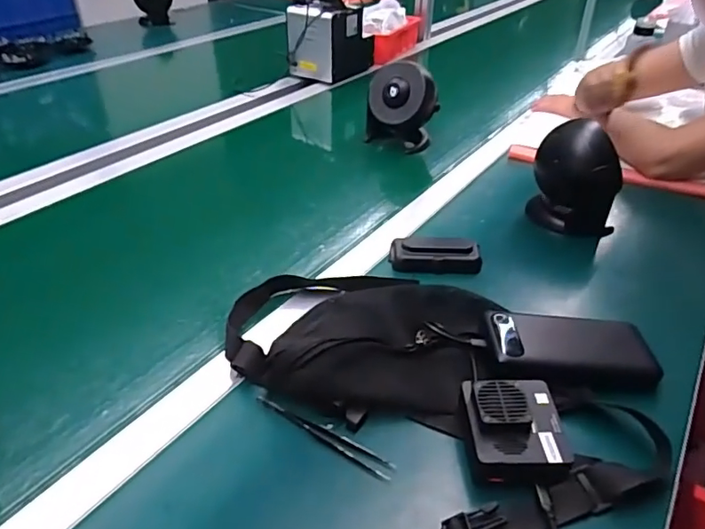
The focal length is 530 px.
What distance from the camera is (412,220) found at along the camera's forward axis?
2.418 ft

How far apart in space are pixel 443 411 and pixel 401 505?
0.087m

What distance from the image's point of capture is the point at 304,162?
128.0 centimetres

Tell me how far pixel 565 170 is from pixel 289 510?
1.671 ft

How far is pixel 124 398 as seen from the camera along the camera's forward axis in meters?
0.474

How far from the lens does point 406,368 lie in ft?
1.610

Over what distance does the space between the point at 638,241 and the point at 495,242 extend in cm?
33.5

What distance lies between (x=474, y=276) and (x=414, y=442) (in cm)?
24.3

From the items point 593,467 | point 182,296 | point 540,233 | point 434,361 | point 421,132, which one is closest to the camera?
point 593,467

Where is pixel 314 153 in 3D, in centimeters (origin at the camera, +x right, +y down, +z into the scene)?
(-9.1, -26.7, 128.5)

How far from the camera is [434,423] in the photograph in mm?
455

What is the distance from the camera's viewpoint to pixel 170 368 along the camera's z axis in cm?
50.7

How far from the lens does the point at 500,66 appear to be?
2.349 metres

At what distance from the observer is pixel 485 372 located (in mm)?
494

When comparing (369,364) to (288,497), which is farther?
(369,364)

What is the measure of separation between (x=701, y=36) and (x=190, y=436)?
41.65 inches

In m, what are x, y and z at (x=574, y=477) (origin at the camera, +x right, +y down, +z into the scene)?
(0.168, 0.161, 0.401)

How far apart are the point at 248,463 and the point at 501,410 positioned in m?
0.206

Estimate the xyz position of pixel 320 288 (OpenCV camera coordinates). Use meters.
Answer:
(-0.035, 0.027, 0.594)

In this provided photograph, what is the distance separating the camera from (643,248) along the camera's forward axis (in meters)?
0.856

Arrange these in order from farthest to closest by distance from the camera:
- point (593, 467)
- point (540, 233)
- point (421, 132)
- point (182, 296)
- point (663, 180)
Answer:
point (421, 132) > point (663, 180) > point (540, 233) > point (182, 296) > point (593, 467)

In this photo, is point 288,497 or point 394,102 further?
point 394,102

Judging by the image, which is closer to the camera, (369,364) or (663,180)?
(369,364)
